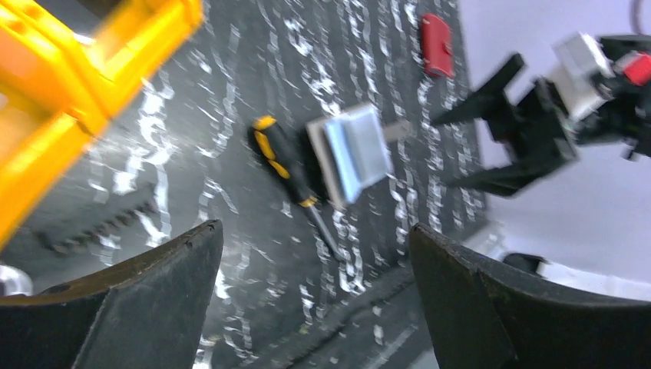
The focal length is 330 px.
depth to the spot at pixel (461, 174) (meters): 0.69
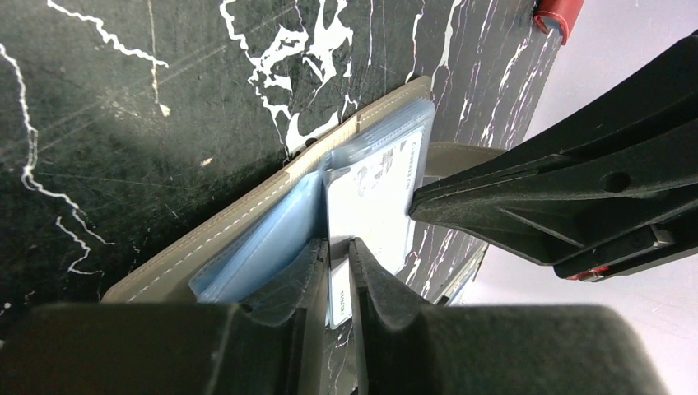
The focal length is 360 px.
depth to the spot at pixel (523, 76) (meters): 0.36
